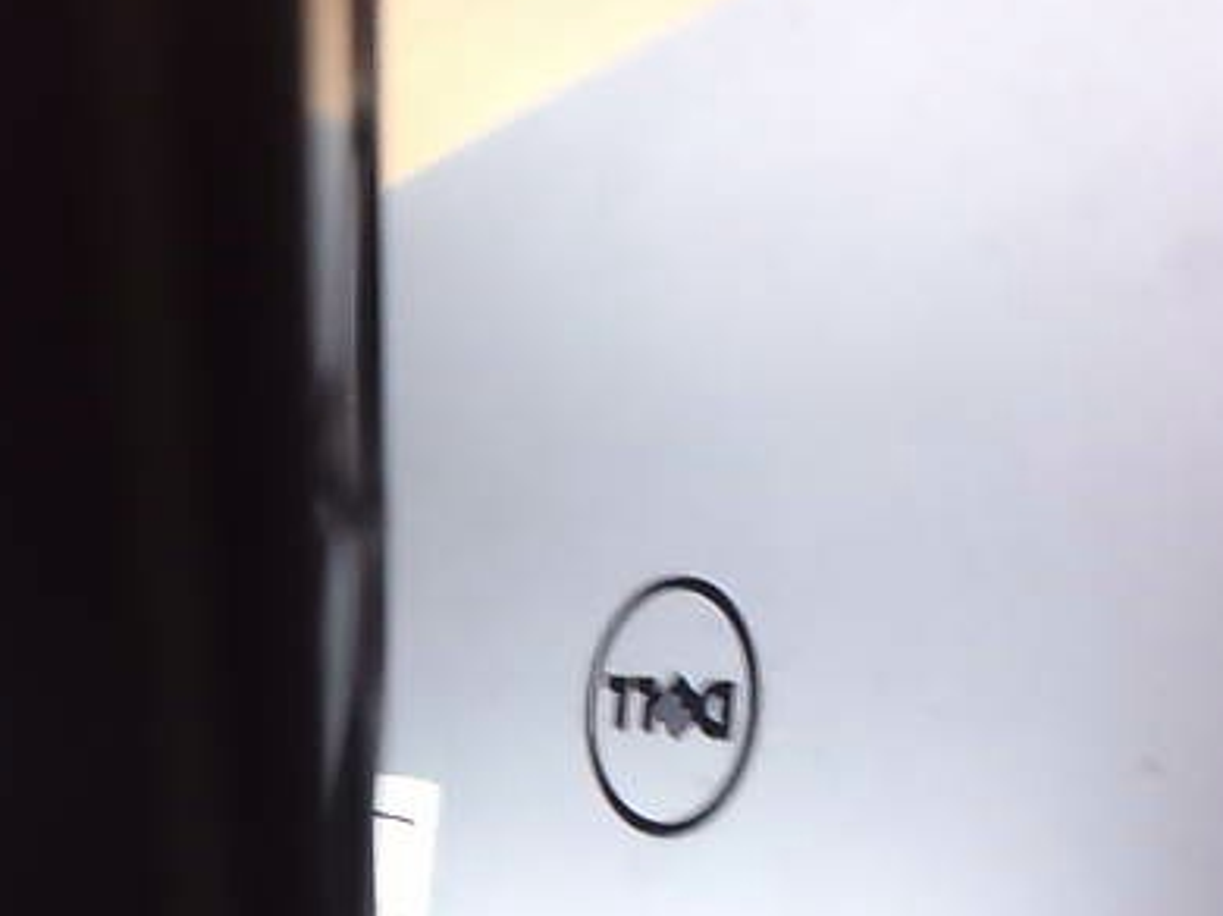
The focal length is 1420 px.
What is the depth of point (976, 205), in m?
0.18
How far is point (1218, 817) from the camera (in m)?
0.14
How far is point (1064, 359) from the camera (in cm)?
16.7
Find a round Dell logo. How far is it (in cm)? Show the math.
Pixel: (675, 685)
Opposite edges: (672, 578), (672, 832)
Apparent size = 832 - 578 = 254 px
True size ≈ 3.9 cm
Distance = focal length * true size / apparent size = 1420 * 3.9 / 254 = 21.8 cm
